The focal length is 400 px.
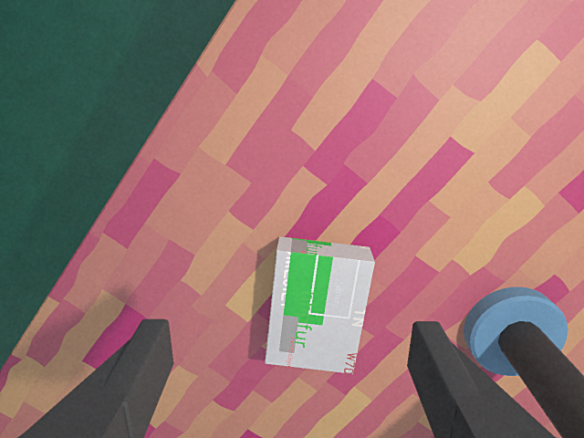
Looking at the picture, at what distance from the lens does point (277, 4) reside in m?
0.31

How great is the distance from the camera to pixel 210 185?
1.180 feet

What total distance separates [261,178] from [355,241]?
0.345 feet

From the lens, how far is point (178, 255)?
384mm

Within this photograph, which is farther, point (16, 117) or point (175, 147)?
point (16, 117)

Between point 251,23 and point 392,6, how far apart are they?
111 mm

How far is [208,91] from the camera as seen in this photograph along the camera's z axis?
333mm

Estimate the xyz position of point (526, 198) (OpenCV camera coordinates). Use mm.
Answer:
(208, -18, 352)

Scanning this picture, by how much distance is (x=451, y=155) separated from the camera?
0.34 meters

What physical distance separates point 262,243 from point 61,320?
23.1 cm

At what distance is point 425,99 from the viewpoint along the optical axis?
328 millimetres

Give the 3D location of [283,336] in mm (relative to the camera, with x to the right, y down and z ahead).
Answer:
(-8, 109, 368)

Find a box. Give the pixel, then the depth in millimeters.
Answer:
(318,304), 356 millimeters

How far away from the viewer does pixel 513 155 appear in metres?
0.34

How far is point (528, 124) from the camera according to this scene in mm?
331

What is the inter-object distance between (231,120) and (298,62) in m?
0.07

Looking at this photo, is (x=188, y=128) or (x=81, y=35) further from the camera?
(x=81, y=35)

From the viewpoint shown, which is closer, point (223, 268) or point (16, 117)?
point (223, 268)
